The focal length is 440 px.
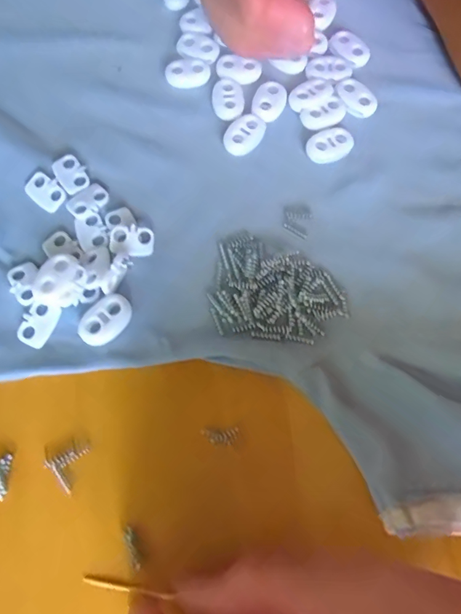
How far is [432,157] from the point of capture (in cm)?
20.5

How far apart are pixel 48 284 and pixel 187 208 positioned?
6.7 cm

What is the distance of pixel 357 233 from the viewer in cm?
19.2

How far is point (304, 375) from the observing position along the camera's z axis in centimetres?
17.1

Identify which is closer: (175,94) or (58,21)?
(175,94)

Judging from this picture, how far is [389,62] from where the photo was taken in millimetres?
219

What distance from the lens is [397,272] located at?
18.8cm

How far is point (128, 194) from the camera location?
19.1 centimetres

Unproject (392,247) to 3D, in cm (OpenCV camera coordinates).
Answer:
(6.9, -2.6, 19.1)

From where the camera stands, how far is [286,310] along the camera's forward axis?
0.179 metres

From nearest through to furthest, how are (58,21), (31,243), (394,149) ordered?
(31,243) → (394,149) → (58,21)

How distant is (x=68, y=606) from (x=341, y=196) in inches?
7.35

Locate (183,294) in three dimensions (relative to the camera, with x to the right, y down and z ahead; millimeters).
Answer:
(-19, -6, 181)

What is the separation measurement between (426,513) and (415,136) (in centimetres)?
15.8

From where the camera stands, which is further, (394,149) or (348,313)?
(394,149)

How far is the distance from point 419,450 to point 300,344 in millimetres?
54

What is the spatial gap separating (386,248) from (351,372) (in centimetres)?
5.6

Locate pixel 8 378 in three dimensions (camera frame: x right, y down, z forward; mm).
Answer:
(-85, 27, 166)

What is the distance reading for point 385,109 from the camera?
0.209 metres

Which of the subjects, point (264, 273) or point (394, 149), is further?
point (394, 149)

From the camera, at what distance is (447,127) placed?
0.211 metres

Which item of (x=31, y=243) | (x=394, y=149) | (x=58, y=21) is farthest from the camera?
(x=58, y=21)
